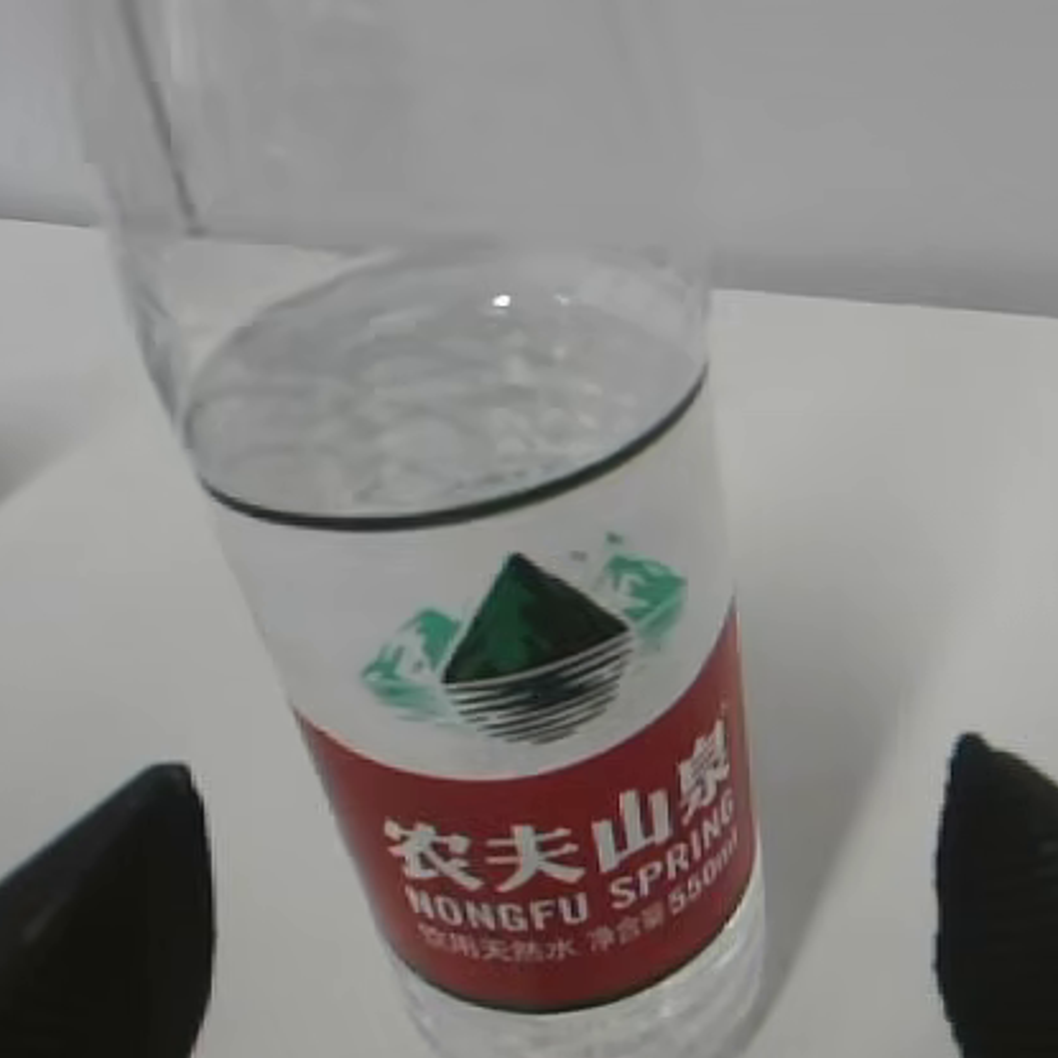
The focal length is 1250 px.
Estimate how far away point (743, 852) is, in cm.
19.1
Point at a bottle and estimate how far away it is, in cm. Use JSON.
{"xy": [541, 817], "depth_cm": 15.7}
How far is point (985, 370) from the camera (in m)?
0.373
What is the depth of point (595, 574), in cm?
13.9
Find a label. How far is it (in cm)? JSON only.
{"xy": [513, 681], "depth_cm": 14.4}
